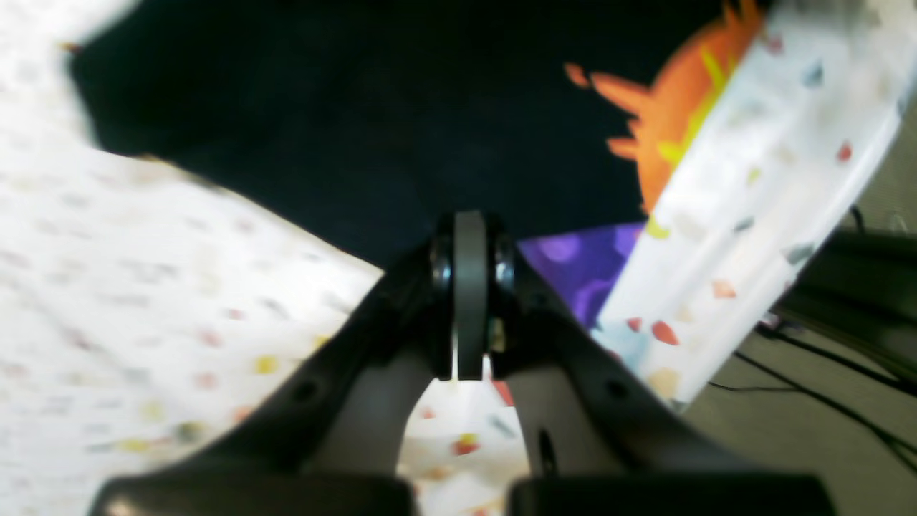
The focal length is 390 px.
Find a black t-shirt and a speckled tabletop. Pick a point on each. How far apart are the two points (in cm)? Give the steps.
Black t-shirt: at (372, 136), depth ≈ 17.7 cm
Speckled tabletop: at (753, 207), depth ≈ 15.1 cm
Offset across the image ≈ 15.9 cm
Depth offset = 17.7 − 15.1 = 2.6 cm
Distance = √(offset across the image² + depth offset²) = √(15.9² + 2.6²) = 16.1 cm
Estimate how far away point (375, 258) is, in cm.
18.1
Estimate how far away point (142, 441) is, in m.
0.207
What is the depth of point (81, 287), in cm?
20.1
